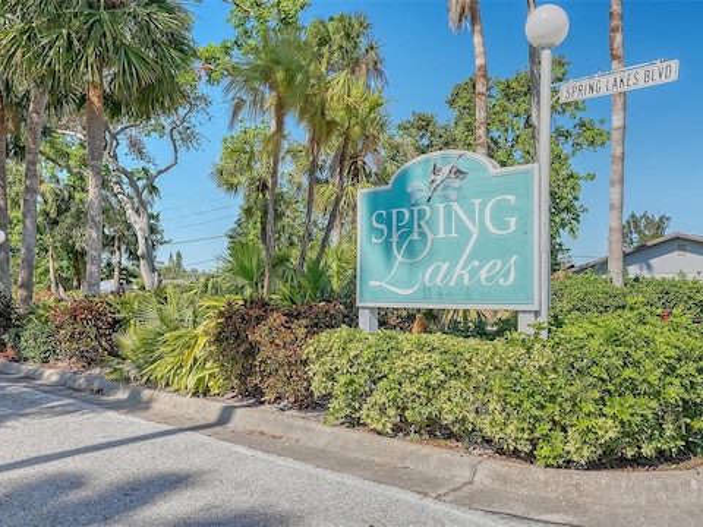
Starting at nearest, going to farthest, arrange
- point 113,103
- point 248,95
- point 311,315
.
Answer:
1. point 311,315
2. point 248,95
3. point 113,103

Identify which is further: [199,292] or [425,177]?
[199,292]

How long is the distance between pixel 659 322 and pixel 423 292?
208 cm

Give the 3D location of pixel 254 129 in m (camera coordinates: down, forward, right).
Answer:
(-5.48, 25.50, -3.97)

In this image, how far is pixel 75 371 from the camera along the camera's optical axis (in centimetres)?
1042

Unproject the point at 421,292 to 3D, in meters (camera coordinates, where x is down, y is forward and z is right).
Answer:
(0.28, 6.03, 0.68)

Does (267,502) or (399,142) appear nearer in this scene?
(267,502)

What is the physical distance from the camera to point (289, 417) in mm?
6380

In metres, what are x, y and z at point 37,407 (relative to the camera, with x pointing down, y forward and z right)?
(1.81, 7.89, -3.94)

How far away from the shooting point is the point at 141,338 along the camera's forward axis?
9044mm

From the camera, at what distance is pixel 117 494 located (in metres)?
4.42

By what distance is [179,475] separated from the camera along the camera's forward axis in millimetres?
4894

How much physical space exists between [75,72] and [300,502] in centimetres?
1004

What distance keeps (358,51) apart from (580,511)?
23488 mm

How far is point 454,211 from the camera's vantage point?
5.78m

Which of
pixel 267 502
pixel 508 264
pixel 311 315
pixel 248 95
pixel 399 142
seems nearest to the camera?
pixel 267 502

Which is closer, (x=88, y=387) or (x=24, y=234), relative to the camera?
(x=88, y=387)

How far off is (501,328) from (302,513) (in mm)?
3126

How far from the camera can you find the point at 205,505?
13.6ft

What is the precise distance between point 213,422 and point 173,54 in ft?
26.6

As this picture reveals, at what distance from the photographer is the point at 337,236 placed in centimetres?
2126

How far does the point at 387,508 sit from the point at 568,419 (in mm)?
1406

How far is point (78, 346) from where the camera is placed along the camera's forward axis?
10669mm
